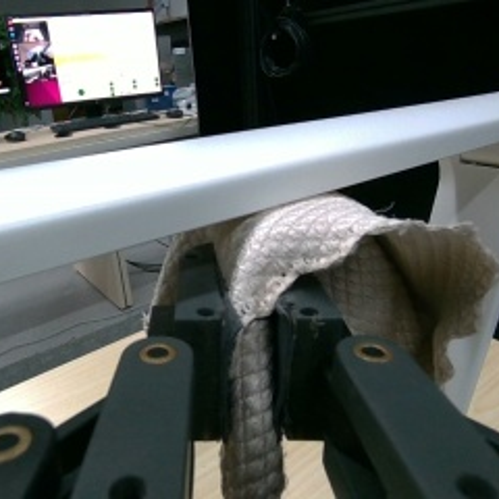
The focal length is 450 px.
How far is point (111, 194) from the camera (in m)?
0.080
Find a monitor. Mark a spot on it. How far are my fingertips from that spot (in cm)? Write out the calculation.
Where the fingertips would meet: at (239, 279), depth ≈ 11.4 cm
Monitor: at (86, 53), depth ≈ 188.3 cm
Forward = object depth − fingertip depth = 188.3 − 11.4 = 176.9 cm
Right of the fingertips ≈ -49.0 cm
Down from the fingertips ≈ -83.2 cm
Distance = √(forward² + right² + down²) = √(176.9² + (-49.0)² + (-83.2)²) = 201.5 cm
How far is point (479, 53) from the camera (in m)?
1.028
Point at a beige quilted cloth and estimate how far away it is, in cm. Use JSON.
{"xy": [408, 273], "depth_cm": 11.8}
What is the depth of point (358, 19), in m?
1.216
